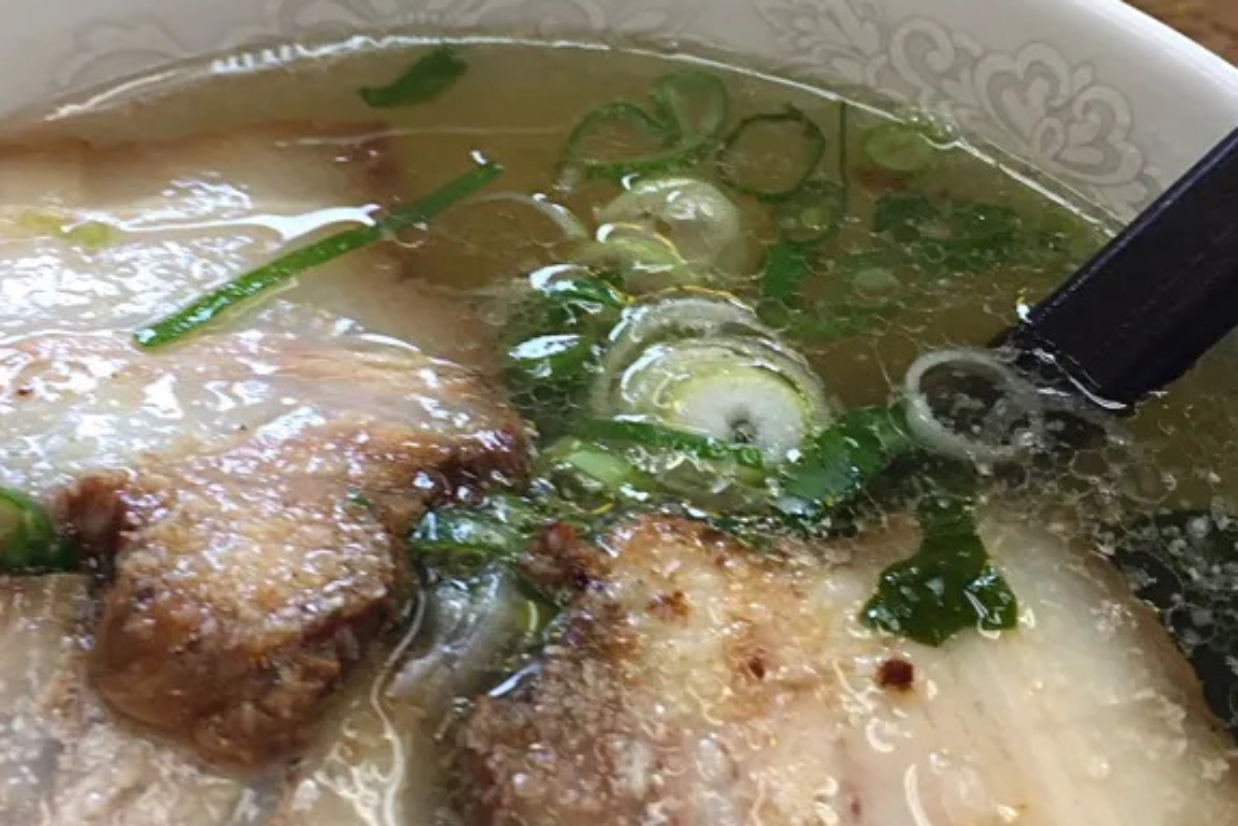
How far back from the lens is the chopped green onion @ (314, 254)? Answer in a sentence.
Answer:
The chopped green onion @ (314, 254) lies at roughly 0.282 m from the camera.
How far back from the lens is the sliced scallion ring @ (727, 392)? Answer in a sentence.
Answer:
The sliced scallion ring @ (727, 392) lies at roughly 0.272 m from the camera.
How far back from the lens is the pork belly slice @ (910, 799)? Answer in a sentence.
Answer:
The pork belly slice @ (910, 799) lies at roughly 0.240 m from the camera.
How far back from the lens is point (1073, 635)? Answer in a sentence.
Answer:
Point (1073, 635) lies at roughly 0.253 m from the camera.
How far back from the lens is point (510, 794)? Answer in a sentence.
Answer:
Point (510, 794) lies at roughly 0.236 m from the camera.
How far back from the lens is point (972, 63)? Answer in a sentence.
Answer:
Point (972, 63) lies at roughly 0.291 m from the camera.
